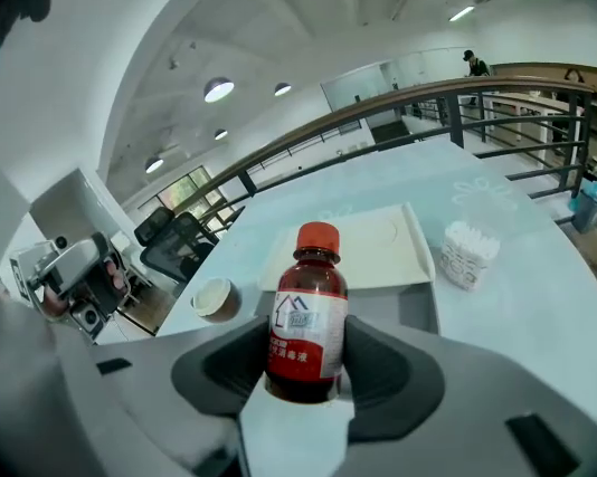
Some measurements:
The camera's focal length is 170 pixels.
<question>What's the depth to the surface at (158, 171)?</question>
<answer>164.6 inches</answer>
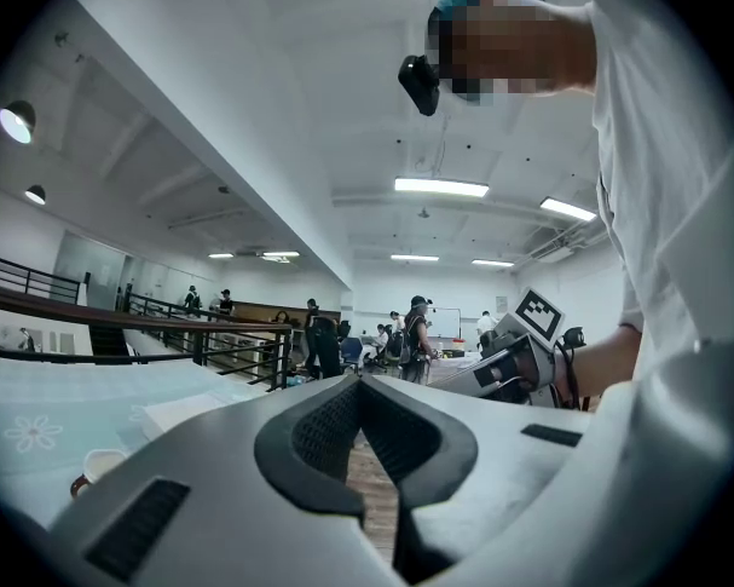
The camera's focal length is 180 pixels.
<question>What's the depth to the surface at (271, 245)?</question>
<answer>214.9 inches</answer>
